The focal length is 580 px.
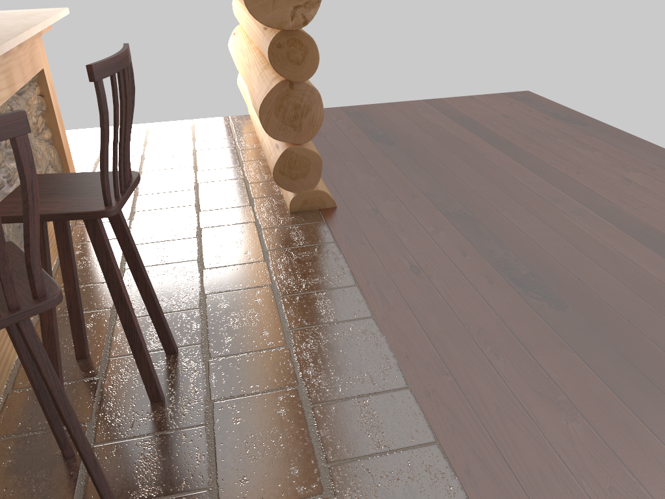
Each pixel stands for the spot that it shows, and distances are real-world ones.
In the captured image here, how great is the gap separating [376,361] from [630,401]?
3.32 feet

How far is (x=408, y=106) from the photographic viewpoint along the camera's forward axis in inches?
247

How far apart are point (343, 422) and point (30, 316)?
3.98ft

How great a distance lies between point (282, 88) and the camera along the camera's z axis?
351 centimetres

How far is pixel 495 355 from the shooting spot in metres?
2.52

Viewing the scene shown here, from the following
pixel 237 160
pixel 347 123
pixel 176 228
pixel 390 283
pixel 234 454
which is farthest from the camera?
pixel 347 123

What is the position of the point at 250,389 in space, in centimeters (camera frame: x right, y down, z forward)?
(-34, 58, 237)

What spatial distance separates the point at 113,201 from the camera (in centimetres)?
196

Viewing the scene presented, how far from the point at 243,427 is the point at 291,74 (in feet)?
6.98

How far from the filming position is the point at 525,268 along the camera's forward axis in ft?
10.4

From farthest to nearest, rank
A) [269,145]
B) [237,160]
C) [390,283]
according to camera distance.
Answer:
[237,160] → [269,145] → [390,283]

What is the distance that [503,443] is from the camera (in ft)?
6.83

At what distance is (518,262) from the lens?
10.6 feet

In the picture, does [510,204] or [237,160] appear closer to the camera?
[510,204]

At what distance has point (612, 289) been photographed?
296 cm

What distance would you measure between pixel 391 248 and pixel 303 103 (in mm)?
1059

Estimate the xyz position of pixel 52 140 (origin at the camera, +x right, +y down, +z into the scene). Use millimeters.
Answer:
(-1892, -736, 3898)

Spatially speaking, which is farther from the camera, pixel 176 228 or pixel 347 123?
pixel 347 123

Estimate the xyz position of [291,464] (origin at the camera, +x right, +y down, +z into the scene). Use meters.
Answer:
(-0.14, 0.75, 2.03)

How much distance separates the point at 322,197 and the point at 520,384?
199 cm

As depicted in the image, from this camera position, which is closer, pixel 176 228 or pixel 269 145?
pixel 176 228

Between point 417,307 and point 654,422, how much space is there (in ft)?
3.65

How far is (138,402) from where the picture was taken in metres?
2.32
